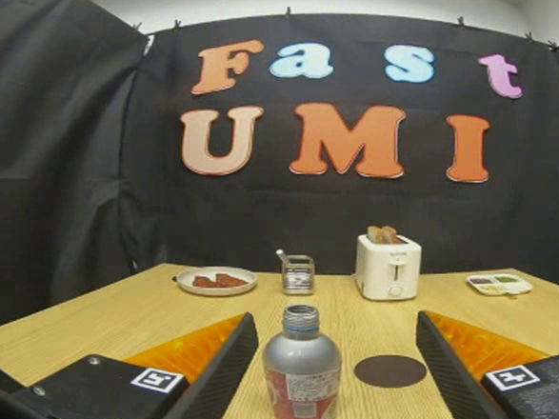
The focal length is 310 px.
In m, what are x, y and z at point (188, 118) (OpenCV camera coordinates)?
(-0.293, -0.321, 0.910)

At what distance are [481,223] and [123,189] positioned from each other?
1.08 meters

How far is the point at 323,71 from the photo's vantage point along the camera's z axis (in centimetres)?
82.8

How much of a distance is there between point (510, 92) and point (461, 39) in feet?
0.85

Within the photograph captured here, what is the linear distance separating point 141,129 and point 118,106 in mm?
143

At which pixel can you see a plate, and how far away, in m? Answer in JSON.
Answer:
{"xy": [217, 281], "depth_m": 0.702}

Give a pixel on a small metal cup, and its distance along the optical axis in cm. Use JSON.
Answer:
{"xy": [296, 273], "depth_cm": 65.8}

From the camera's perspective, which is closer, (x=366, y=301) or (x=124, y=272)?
(x=366, y=301)

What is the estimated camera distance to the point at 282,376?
0.21 m

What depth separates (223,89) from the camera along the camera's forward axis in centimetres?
88.9

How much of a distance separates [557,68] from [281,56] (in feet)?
3.25

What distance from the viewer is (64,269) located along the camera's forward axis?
748 millimetres

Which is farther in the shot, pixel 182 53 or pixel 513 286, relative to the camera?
pixel 182 53

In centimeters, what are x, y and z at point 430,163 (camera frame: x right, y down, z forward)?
(40.5, -14.6, 76.4)

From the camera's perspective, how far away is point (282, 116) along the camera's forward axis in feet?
2.79

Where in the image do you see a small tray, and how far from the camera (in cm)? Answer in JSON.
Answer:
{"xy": [500, 284], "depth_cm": 57.8}

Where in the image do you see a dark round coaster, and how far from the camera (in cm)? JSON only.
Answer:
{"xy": [390, 371], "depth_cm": 30.9}

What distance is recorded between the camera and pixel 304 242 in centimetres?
84.0

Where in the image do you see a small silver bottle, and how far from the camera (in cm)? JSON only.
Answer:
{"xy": [303, 369], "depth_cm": 20.7}

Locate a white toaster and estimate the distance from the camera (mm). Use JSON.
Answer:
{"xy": [389, 268], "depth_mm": 566}

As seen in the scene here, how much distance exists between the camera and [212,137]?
89.4cm

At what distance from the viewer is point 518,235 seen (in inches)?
28.08
